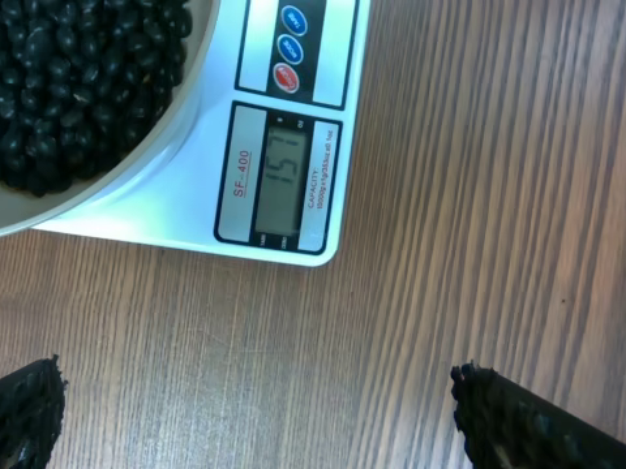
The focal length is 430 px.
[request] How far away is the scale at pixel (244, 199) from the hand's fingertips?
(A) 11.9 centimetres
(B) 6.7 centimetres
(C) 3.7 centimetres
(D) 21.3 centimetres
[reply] A
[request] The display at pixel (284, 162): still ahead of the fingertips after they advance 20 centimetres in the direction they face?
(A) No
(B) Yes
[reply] A
